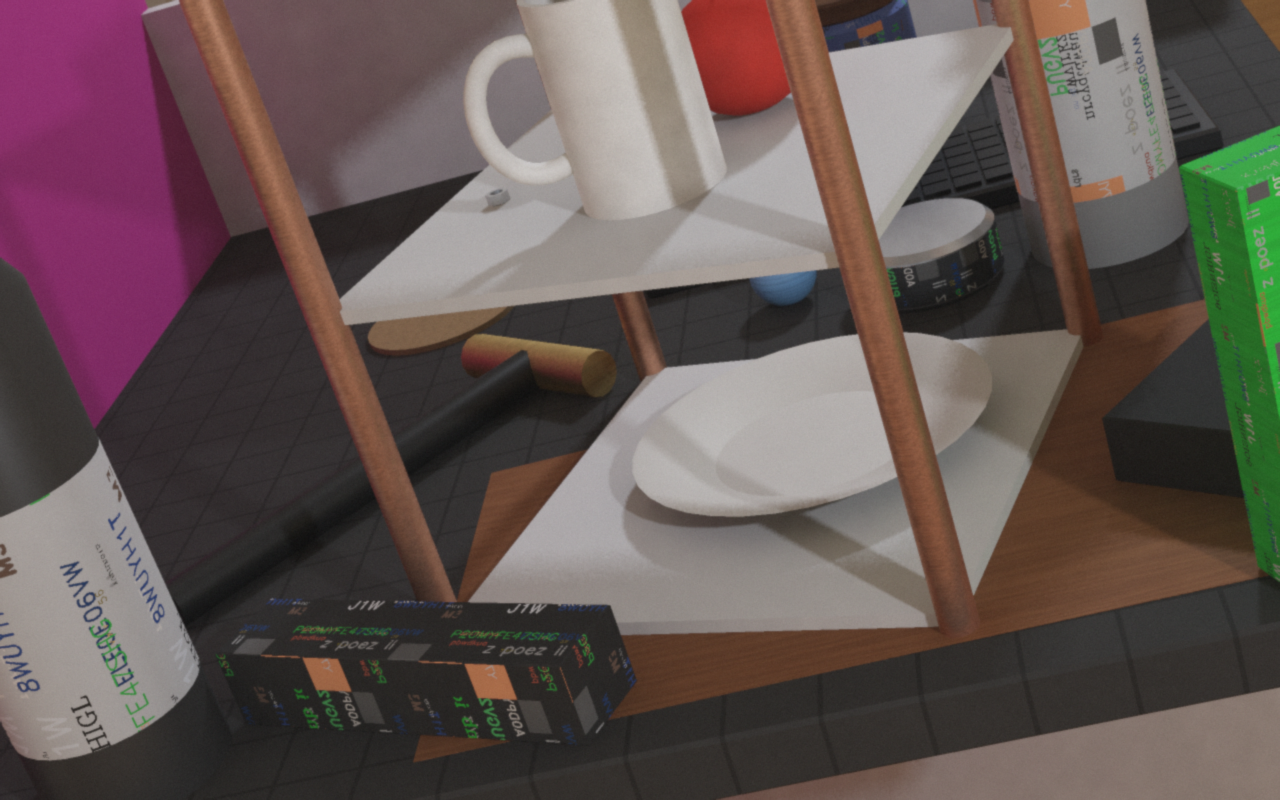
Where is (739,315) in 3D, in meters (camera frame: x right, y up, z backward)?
(0.059, 0.050, -1.198)

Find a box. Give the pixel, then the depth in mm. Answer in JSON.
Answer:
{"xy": [431, 668], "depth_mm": 852}

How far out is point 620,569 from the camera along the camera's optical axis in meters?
0.945

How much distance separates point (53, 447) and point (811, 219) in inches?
12.73

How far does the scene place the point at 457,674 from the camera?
0.846 meters

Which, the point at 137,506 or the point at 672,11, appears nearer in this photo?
the point at 672,11

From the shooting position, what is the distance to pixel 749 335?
1166 mm

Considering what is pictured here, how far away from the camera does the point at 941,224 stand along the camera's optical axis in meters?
1.136

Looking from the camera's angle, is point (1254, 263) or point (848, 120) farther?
point (848, 120)

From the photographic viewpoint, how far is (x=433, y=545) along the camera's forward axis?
0.925 meters

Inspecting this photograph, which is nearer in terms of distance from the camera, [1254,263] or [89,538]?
[1254,263]

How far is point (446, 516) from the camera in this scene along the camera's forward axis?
1.069 m

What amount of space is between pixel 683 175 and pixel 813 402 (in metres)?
0.208

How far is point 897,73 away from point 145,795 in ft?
1.546

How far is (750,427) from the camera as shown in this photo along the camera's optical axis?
40.59 inches

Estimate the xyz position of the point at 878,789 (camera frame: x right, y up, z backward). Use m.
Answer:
(0.220, -0.359, -1.864)

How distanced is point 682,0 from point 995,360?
2.044 feet

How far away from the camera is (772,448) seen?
1.002m

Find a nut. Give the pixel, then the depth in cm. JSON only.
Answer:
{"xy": [497, 197], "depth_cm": 94.2}
